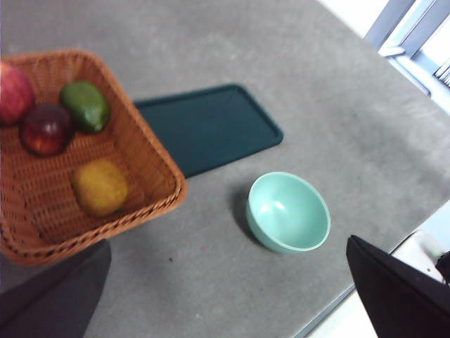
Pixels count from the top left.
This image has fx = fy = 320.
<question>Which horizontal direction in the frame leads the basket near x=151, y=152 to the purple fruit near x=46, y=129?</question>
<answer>left</answer>
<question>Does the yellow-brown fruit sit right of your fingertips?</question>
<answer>no</answer>
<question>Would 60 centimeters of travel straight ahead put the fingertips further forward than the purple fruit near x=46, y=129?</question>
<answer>yes</answer>
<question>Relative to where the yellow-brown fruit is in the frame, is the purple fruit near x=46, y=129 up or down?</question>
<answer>up</answer>
